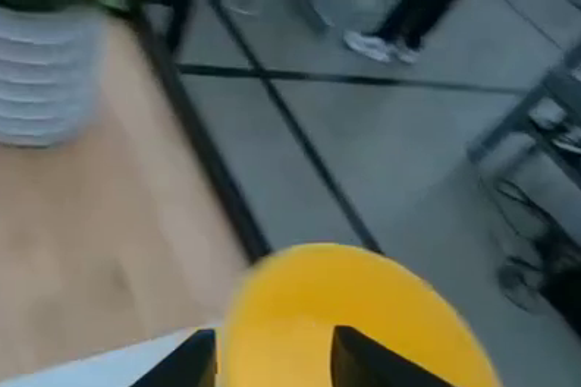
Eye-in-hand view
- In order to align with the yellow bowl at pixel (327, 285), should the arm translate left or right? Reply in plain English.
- The yellow bowl at pixel (327, 285) lies to the gripper's right.
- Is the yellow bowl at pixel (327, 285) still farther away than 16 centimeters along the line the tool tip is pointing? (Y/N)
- N.
